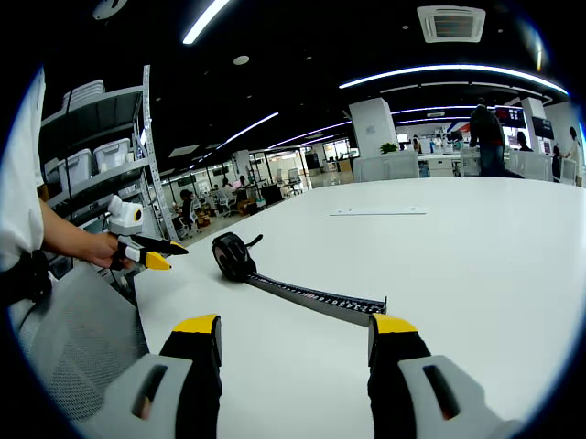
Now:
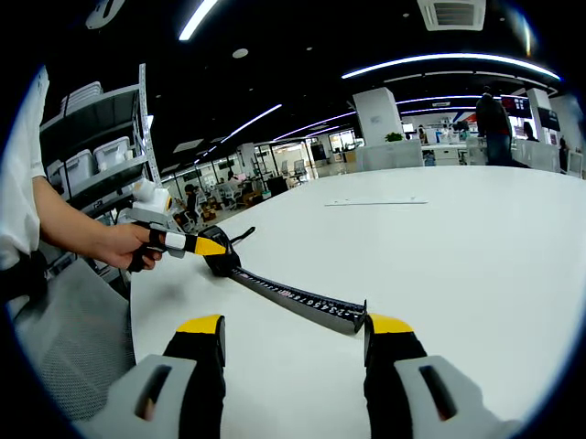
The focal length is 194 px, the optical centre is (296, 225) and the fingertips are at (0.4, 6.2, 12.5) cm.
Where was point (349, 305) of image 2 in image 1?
[371, 302]
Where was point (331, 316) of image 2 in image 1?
[356, 313]
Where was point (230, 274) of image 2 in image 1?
[246, 280]
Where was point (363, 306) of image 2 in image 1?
[384, 302]
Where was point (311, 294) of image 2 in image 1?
[335, 295]
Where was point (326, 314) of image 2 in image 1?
[351, 311]
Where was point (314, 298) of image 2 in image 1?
[338, 298]
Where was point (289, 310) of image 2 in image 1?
[314, 310]
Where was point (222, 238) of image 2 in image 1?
[240, 245]
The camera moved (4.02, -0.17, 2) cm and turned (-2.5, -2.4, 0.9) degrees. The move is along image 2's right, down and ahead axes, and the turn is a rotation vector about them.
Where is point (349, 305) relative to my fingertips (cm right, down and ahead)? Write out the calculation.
In image 1: (371, 302)
Lens distortion: too large to triangulate
Depth ≈ 17.1 cm
Right of the camera ≈ 5.1 cm
Down from the camera ≈ 7.7 cm
Offset = (right, down, depth) - fingertips = (5.1, 7.7, 17.1) - (0.4, 6.2, 12.5) = (4.7, 1.5, 4.6) cm
Between the fingers? no
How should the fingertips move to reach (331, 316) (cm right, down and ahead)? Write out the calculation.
In image 1: (356, 313)
Lens distortion: too large to triangulate
Depth ≈ 16.7 cm
Right of the camera ≈ 3.4 cm
Down from the camera ≈ 8.6 cm
Offset = (right, down, depth) - fingertips = (3.4, 8.6, 16.7) - (0.4, 6.2, 12.5) = (3.0, 2.4, 4.2) cm
Between the fingers? no
